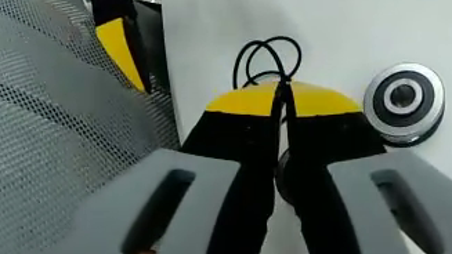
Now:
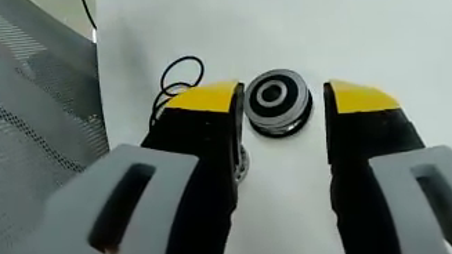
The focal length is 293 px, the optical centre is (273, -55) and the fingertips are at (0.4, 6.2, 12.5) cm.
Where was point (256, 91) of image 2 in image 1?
[382, 93]
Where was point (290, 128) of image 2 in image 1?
[418, 137]
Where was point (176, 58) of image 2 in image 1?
[261, 38]
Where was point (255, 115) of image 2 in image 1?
[379, 122]
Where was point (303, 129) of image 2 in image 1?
[431, 136]
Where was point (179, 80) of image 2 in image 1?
[270, 68]
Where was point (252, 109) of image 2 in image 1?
[376, 115]
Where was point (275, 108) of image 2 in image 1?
[408, 115]
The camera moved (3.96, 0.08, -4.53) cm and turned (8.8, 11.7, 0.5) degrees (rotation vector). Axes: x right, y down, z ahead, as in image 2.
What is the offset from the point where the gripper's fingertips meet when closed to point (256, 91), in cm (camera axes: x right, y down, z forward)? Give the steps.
In image 1: (382, 93)
Lens distortion: too large to triangulate
Estimated depth ≈ 16.7 cm
Right of the camera ≈ -1.1 cm
Down from the camera ≈ 9.1 cm
Offset = (right, down, depth) − fingertips = (-1.1, 9.1, 16.7) − (0.4, 6.2, 12.5) = (-1.5, 2.9, 4.2) cm
Is that point where the fingertips would close? no
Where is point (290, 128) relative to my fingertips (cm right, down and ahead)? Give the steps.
In image 1: (418, 137)
Lens distortion: too large to triangulate
Estimated depth ≈ 14.7 cm
Right of the camera ≈ 1.0 cm
Down from the camera ≈ 10.6 cm
Offset = (right, down, depth) − fingertips = (1.0, 10.6, 14.7) − (0.4, 6.2, 12.5) = (0.6, 4.4, 2.2) cm
Is that point where the fingertips would close? no
